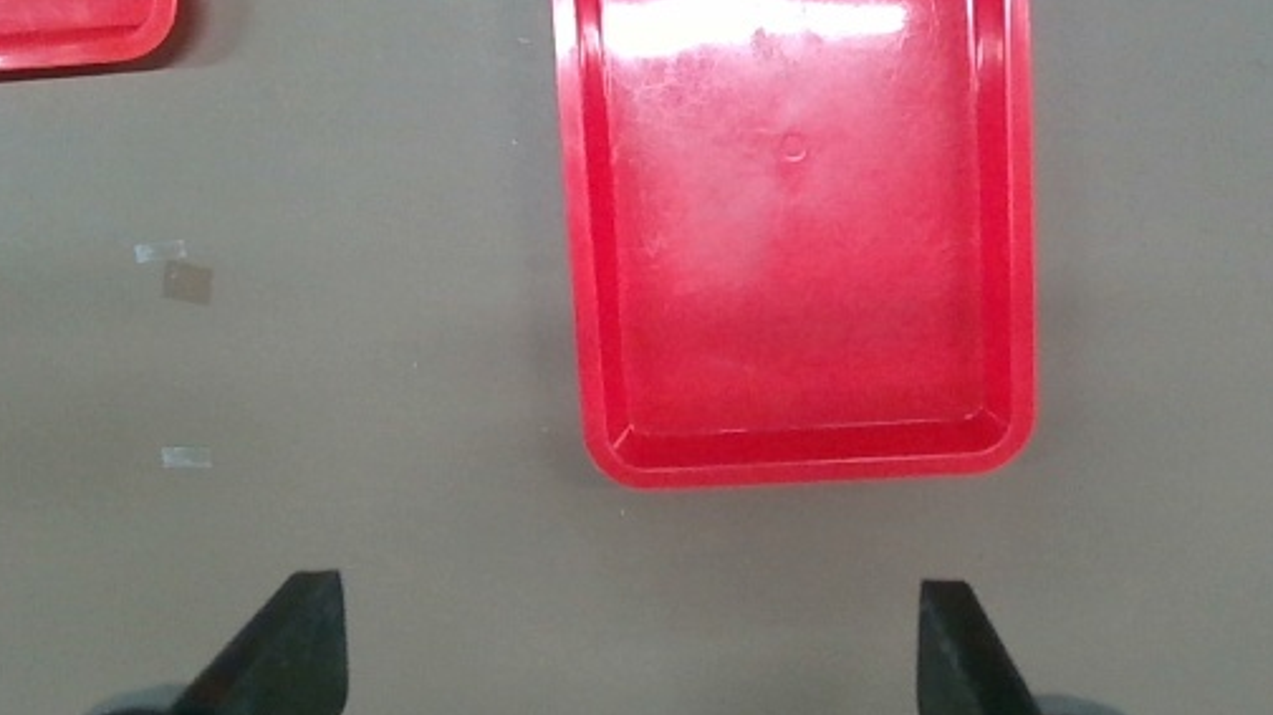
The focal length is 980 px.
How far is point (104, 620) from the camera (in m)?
0.63
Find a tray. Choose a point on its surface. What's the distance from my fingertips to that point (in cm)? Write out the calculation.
Where the fingertips would meet: pixel (641, 600), depth ≈ 16.4 cm
Tray: pixel (796, 74), depth ≈ 57.1 cm
Forward = object depth - fingertip depth = 57.1 - 16.4 = 40.7 cm
Right of the fingertips ≈ 6.4 cm
Down from the fingertips ≈ -15.9 cm
Distance = sqrt(forward^2 + right^2 + down^2) = sqrt(40.7^2 + 6.4^2 + (-15.9)^2) = 44.2 cm
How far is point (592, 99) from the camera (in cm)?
56.2
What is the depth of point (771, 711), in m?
0.62
